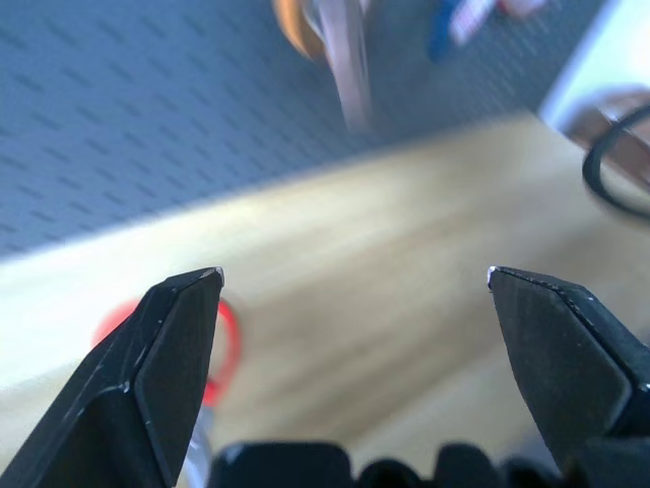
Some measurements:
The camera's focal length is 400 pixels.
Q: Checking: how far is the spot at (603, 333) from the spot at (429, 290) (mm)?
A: 267
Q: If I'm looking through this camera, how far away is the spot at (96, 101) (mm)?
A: 243
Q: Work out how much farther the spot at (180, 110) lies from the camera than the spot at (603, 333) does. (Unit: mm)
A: 206
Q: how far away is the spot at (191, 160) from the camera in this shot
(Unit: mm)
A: 307
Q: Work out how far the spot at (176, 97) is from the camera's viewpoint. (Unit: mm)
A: 266
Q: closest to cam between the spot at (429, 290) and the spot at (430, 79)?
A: spot at (429, 290)
